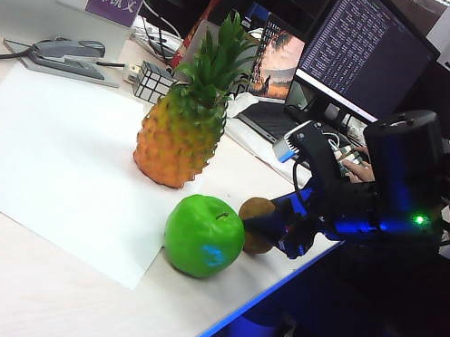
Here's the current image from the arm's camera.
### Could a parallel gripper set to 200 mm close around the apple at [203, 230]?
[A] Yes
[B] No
A

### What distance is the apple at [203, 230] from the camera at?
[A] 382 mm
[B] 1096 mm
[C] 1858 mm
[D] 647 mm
A

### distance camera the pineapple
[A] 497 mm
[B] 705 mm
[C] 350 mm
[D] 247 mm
A

